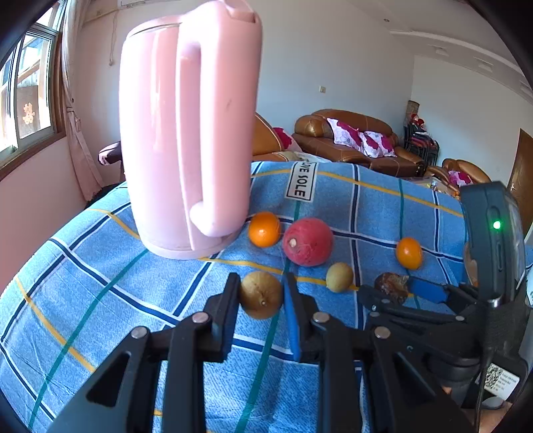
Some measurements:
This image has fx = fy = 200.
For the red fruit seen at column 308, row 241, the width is 2 inches.
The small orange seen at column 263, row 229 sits 8 inches from the camera.
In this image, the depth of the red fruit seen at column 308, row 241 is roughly 7 inches.
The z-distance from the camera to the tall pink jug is 4 inches.
